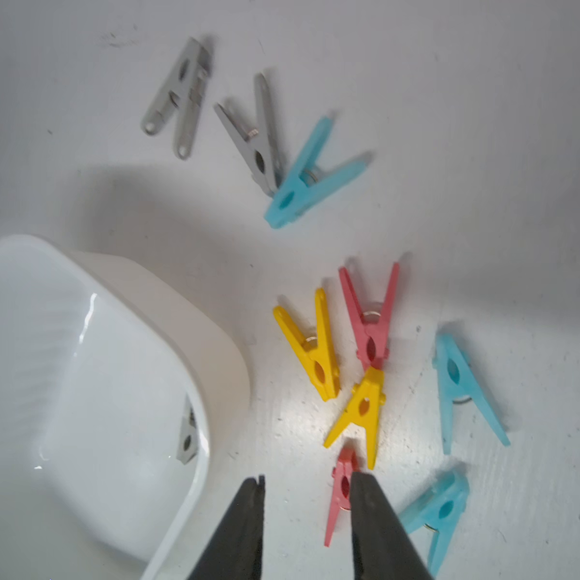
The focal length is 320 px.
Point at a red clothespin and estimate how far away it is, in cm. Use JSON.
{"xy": [348, 454], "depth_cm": 17.7}
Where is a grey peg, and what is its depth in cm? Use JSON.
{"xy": [181, 93], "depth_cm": 18.7}
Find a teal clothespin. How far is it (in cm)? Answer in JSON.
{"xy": [457, 385], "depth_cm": 15.7}
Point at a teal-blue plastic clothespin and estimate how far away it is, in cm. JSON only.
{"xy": [438, 508], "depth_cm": 16.4}
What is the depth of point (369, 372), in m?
0.163
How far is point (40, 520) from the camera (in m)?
0.251
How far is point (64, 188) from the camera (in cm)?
22.7
